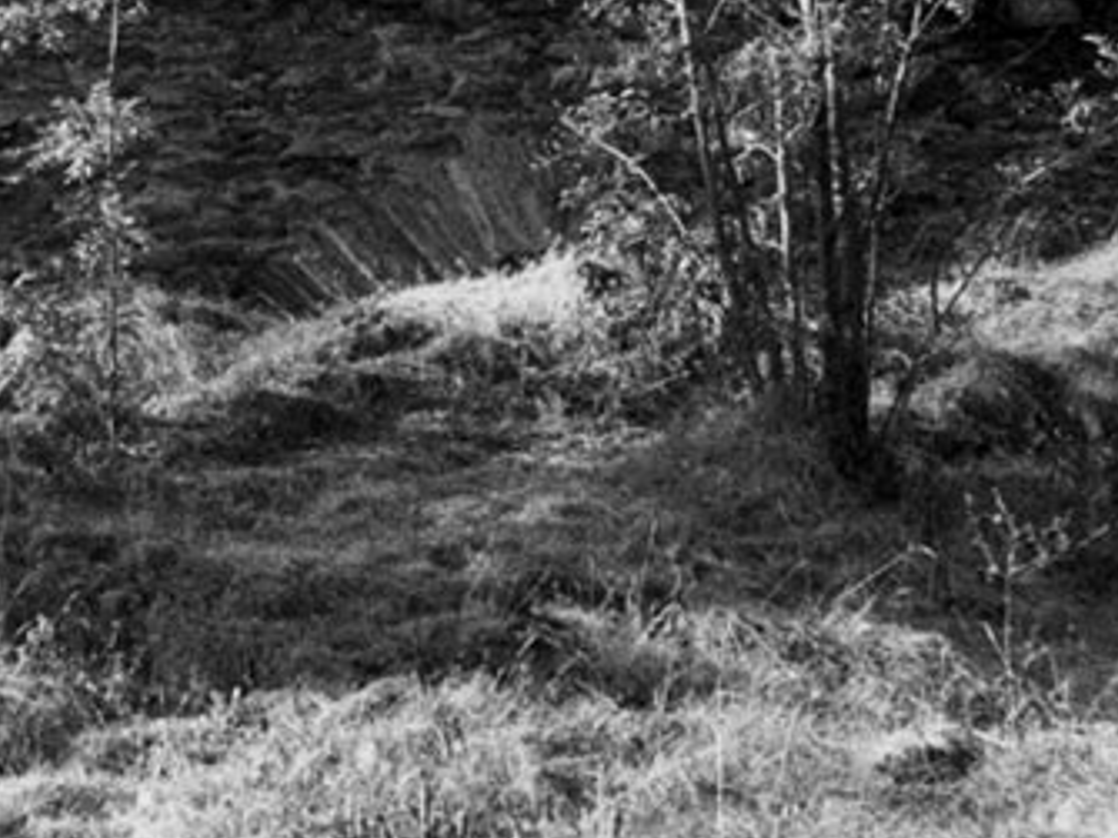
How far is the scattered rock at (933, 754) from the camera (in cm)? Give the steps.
Edge pixels: (874, 754), (982, 754)
Physical size ≈ 28.6 cm
Apparent size = 982 − 874 = 108 px
Focal length ≈ 1950 px
Distance from the camera = focal length × physical size ÷ apparent size = 1950 × 28.6 ÷ 108 = 516.4 cm
